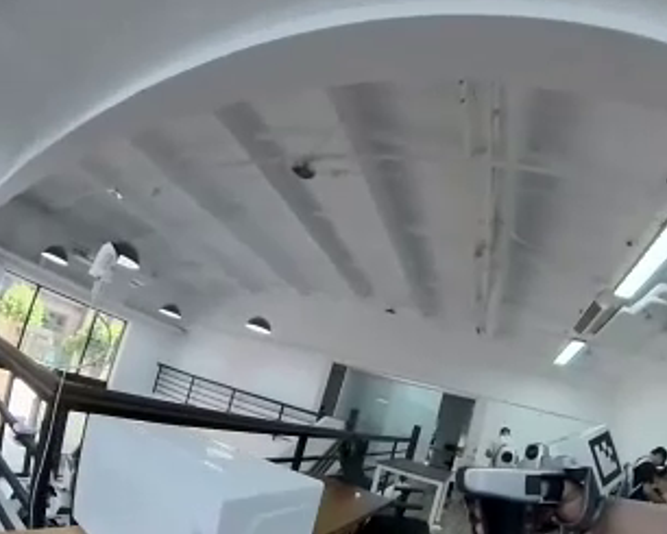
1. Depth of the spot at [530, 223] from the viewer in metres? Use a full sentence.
The z-distance from the camera to the spot at [530, 223] is 3.04 metres.
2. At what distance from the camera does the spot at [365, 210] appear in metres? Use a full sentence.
From the viewpoint of this photo, the spot at [365, 210] is 4.40 metres away.
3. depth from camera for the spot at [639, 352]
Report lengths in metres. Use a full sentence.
From where the picture was taken, the spot at [639, 352] is about 3.38 metres away.
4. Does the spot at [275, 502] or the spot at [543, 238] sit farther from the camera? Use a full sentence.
From the camera's viewpoint, the farther of the spot at [275, 502] and the spot at [543, 238] is the spot at [543, 238].
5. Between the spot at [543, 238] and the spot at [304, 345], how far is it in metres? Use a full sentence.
The vector from the spot at [304, 345] to the spot at [543, 238] has a length of 4.67 metres.
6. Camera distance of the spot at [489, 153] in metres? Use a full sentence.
The spot at [489, 153] lies at roughly 2.48 metres from the camera.
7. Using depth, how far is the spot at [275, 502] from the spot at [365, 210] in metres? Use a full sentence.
In the real scene, the spot at [275, 502] and the spot at [365, 210] are separated by 4.12 metres, point to point.
